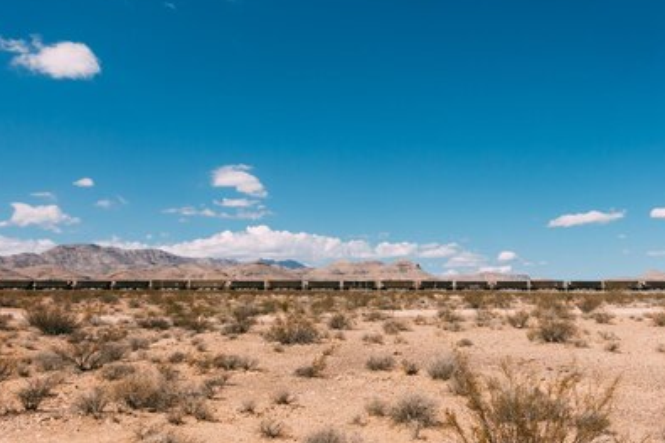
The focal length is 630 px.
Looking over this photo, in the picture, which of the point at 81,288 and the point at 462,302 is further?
the point at 81,288

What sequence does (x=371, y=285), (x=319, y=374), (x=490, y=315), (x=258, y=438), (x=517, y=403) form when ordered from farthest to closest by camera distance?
1. (x=371, y=285)
2. (x=490, y=315)
3. (x=319, y=374)
4. (x=258, y=438)
5. (x=517, y=403)

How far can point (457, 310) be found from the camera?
117 ft

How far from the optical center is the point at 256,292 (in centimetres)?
5862

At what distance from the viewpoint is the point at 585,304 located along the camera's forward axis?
35.7 m

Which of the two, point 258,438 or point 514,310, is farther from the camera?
point 514,310

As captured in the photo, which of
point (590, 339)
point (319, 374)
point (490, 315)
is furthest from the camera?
point (490, 315)

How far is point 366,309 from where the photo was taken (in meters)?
36.8

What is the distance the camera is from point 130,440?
10523 millimetres

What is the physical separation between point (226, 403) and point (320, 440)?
457 cm

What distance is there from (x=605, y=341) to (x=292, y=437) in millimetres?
14366

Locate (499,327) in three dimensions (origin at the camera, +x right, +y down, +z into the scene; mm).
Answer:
(7050, 4493, 26170)

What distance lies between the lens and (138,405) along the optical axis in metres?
12.7

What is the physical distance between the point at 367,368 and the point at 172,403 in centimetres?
593

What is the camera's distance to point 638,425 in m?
10.6

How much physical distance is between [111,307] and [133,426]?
30005 mm

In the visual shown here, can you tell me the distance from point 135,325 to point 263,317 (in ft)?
22.3

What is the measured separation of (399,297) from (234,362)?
3004cm

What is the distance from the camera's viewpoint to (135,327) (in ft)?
85.5

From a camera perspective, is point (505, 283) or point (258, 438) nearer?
point (258, 438)

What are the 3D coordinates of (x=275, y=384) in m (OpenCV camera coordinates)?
(-1.27, 3.78, 15.18)

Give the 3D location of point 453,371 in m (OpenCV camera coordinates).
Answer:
(2.85, 3.49, 14.65)

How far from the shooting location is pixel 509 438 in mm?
6879
